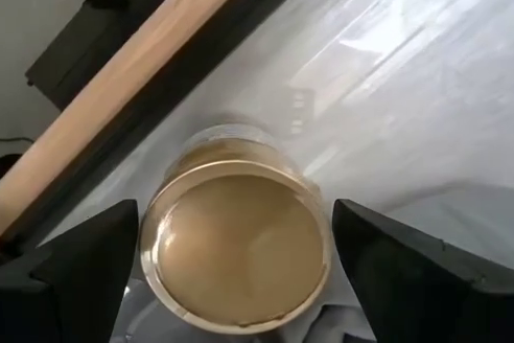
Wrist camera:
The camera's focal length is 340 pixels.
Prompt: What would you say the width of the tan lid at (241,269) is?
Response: 5.0 cm.

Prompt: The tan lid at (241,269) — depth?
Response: 10.2 cm.

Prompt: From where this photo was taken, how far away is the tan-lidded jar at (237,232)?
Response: 10.1 cm.

